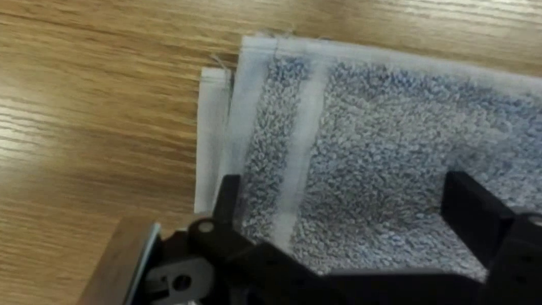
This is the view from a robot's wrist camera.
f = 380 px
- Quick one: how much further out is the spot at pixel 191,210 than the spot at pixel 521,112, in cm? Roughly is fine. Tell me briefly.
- Something like 4 centimetres.
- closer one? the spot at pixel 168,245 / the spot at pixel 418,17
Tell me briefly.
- the spot at pixel 168,245
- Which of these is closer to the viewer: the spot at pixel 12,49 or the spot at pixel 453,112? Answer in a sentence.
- It's the spot at pixel 453,112.
